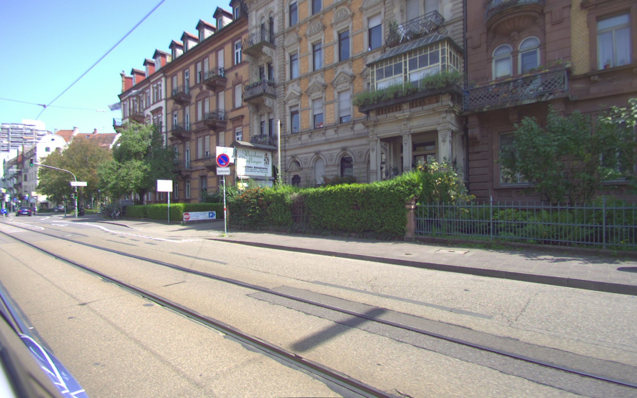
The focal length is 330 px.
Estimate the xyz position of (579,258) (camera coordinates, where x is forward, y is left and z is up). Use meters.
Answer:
(7.50, -6.03, -1.34)

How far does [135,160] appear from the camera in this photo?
101ft

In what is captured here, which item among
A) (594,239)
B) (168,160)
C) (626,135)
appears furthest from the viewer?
(168,160)

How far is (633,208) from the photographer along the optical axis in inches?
315

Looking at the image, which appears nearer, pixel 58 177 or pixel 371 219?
pixel 371 219

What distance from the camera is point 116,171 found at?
30420mm

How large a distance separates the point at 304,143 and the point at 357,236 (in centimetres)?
1150

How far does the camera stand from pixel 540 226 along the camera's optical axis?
881 centimetres

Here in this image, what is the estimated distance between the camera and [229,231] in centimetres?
1762

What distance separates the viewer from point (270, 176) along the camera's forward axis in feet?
64.7

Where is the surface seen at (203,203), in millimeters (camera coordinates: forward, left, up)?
(27585, 9142, -444)

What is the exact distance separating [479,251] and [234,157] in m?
13.0

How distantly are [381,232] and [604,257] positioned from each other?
5853 mm

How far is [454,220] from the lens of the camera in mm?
11895

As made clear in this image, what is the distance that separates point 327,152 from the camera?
2102 centimetres

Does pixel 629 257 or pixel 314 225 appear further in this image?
pixel 314 225

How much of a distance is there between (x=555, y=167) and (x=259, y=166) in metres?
14.0

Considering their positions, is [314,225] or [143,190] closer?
[314,225]

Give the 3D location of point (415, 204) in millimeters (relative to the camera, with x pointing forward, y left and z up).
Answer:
(10936, -3385, -214)

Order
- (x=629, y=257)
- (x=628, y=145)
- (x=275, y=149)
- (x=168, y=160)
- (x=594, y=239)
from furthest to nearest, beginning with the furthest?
(x=168, y=160) → (x=275, y=149) → (x=628, y=145) → (x=594, y=239) → (x=629, y=257)

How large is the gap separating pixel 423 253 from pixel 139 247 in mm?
9795

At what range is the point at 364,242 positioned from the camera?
1161 cm

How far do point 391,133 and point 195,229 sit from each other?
513 inches
